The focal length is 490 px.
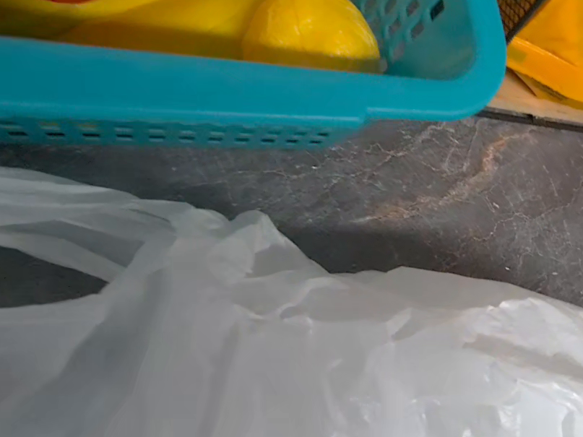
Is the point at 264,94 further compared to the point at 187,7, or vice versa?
the point at 187,7

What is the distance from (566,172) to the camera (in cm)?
29.7

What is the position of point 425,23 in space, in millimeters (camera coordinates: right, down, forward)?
(56, -75, 200)

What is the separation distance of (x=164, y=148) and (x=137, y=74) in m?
0.109

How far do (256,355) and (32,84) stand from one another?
8.4 cm

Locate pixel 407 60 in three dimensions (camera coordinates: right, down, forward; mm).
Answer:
(50, -64, 210)

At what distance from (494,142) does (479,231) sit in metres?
0.061

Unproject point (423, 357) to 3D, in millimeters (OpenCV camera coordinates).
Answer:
(46, 46, 163)

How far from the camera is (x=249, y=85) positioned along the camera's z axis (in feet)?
0.479

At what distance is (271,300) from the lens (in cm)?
16.2

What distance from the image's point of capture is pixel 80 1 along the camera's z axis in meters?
0.203

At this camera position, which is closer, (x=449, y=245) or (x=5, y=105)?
(x=5, y=105)

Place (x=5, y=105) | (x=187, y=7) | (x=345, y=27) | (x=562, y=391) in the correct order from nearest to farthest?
1. (x=5, y=105)
2. (x=562, y=391)
3. (x=345, y=27)
4. (x=187, y=7)

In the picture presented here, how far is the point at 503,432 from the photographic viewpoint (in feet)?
0.542

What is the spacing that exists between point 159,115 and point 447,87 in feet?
0.284

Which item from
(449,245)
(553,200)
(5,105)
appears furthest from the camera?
(553,200)

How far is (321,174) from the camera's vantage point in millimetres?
261

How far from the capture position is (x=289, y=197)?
0.253 m

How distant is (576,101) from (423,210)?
123 mm

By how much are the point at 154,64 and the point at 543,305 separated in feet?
0.476

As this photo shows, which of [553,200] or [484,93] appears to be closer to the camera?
[484,93]

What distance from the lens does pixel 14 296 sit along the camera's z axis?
22.1 centimetres

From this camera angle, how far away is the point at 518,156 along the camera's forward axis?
29.2 centimetres
